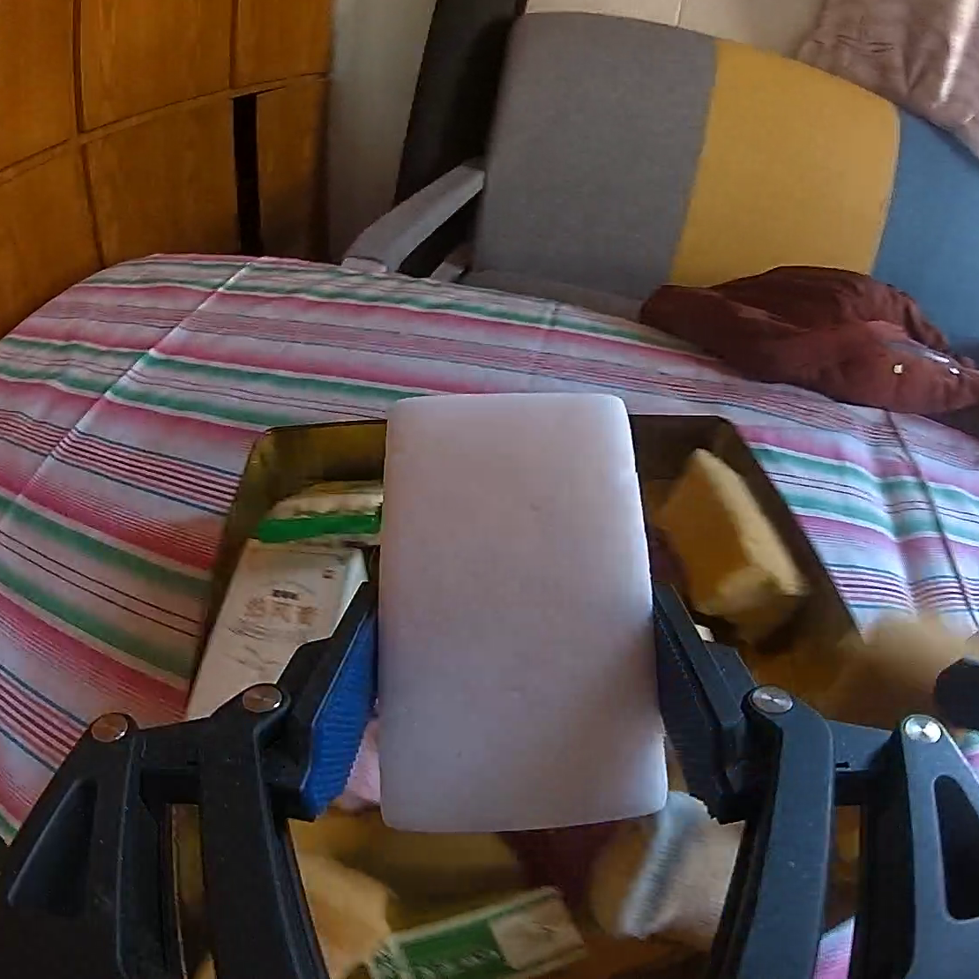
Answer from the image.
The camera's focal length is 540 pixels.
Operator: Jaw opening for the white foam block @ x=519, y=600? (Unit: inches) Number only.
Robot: 2.2
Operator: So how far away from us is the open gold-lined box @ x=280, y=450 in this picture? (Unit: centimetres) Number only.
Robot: 27.1
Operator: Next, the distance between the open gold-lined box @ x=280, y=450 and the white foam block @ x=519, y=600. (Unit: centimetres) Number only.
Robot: 21.1
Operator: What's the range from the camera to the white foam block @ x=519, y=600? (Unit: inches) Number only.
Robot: 4.1
